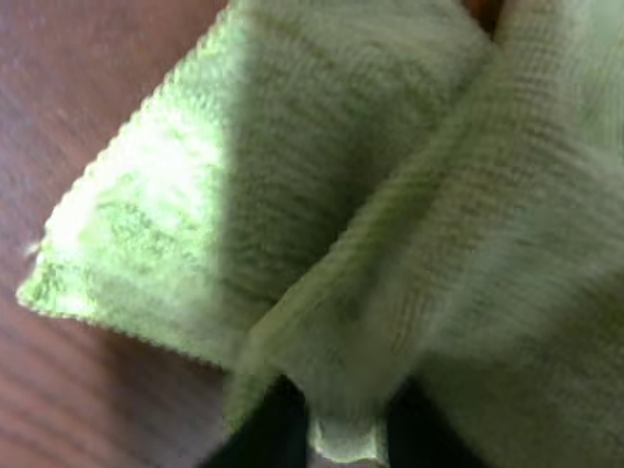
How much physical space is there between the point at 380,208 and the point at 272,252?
0.024 meters

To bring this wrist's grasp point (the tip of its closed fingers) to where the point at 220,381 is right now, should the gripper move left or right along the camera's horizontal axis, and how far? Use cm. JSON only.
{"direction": "left", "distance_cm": 2.9}

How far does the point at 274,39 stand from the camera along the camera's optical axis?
79 millimetres

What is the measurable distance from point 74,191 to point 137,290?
22 millimetres

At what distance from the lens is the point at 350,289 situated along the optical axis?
3.40 inches

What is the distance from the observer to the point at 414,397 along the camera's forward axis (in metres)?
0.071

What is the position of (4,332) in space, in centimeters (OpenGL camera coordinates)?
(-5.6, -1.8, -8.0)

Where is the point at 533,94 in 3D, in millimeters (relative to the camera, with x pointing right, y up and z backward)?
(43, 27, -78)

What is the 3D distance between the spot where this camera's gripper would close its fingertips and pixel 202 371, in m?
0.033

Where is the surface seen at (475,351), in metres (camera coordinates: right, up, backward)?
(0.036, -0.026, -0.090)

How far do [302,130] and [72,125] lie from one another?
4.1cm

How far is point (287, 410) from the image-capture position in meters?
0.068

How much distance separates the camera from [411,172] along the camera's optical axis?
0.084 m

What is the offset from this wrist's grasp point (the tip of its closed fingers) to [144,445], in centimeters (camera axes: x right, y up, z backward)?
(-4.5, -1.4, -0.4)

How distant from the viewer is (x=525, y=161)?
8.0 centimetres

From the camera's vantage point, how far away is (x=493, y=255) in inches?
3.27

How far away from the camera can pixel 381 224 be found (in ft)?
0.279

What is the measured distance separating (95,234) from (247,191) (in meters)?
0.029

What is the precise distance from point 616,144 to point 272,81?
0.074 metres

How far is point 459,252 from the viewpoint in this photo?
0.081 m

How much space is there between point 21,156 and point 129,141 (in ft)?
0.056
